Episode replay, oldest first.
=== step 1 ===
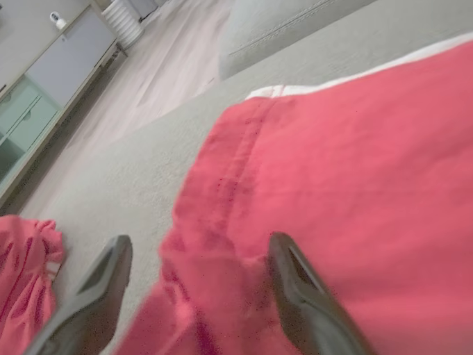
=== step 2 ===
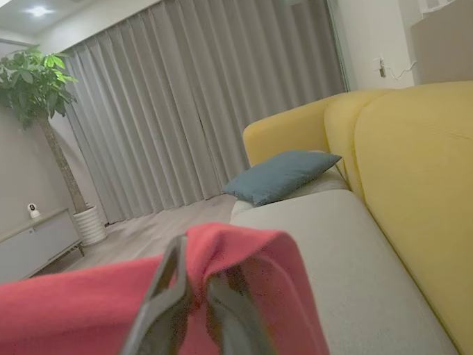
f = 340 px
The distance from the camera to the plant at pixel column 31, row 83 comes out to two hundred ninety-four centimetres.
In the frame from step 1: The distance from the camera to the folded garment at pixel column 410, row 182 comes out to ten centimetres.
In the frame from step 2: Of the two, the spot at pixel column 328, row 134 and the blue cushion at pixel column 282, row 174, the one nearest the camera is the blue cushion at pixel column 282, row 174.
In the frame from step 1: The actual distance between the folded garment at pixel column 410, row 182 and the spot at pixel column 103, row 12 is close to three hundred fifty-eight centimetres.
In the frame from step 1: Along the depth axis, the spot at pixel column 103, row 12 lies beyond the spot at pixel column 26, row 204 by one hundred seventeen centimetres.
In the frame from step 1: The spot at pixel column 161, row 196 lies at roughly twenty-eight centimetres from the camera.
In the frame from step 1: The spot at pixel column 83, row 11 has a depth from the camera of two hundred sixty-eight centimetres.
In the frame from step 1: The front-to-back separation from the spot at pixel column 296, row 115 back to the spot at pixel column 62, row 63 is two hundred twenty-six centimetres.
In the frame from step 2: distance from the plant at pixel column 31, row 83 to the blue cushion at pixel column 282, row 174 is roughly two hundred fifty-four centimetres
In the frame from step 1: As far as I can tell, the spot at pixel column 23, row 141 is two hundred three centimetres from the camera.
